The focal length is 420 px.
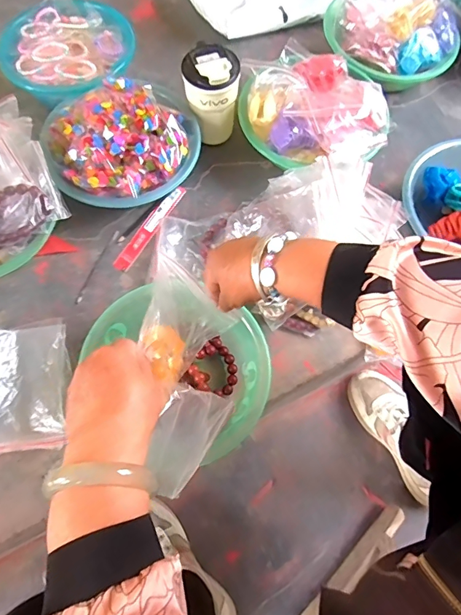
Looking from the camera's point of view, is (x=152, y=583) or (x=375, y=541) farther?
(x=375, y=541)

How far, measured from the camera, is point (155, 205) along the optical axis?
2.247 feet

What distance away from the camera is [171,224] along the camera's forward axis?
673 mm

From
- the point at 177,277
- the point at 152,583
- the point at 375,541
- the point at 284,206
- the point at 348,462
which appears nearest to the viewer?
the point at 152,583

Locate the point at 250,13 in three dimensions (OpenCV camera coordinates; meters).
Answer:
(0.040, -0.582, 0.836)

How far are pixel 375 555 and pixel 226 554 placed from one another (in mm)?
237

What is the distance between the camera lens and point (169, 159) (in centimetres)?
63.5

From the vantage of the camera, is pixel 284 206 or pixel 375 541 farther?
pixel 375 541

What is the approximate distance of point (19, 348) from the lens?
602 millimetres

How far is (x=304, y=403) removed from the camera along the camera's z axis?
771 millimetres

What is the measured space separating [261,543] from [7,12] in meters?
1.125

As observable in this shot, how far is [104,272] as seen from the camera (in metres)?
0.652

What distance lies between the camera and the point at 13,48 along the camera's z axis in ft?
2.375

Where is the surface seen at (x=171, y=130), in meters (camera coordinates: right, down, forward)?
(-0.089, -0.267, 0.638)

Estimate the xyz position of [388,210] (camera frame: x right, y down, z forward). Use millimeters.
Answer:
(224, -138, 598)

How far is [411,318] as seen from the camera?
1.043 feet

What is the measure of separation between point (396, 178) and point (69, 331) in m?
0.603

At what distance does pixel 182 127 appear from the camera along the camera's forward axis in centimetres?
65.7

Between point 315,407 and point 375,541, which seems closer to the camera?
point 375,541

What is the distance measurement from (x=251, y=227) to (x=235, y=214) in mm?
39

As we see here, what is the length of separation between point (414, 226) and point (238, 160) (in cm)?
31.2

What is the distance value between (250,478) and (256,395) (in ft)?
0.881

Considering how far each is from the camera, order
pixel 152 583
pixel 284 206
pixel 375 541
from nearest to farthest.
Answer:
pixel 152 583 < pixel 284 206 < pixel 375 541
